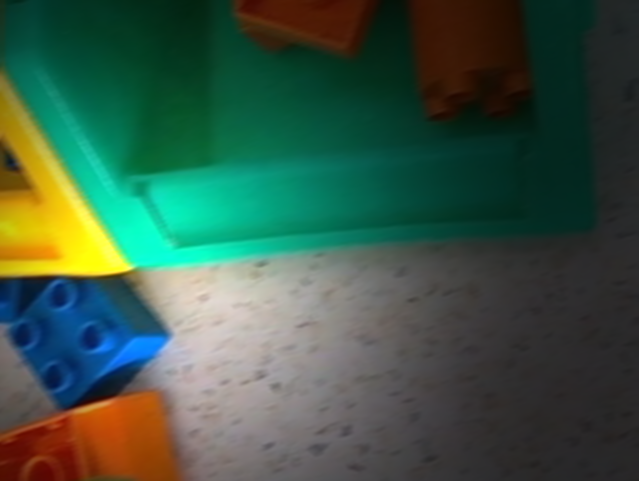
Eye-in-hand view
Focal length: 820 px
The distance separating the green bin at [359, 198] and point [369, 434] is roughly 7.2 cm.
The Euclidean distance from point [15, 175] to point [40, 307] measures 4.9 cm.
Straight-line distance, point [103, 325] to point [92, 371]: 1.4 cm.
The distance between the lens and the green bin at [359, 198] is 19.0 cm.
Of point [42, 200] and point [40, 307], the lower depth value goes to point [42, 200].
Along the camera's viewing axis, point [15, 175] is 26.7 cm out.
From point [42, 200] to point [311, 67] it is 8.2 cm.
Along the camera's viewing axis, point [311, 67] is 23.6 cm out.
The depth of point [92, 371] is 23.5 cm.
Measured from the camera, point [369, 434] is 22.4 cm away.
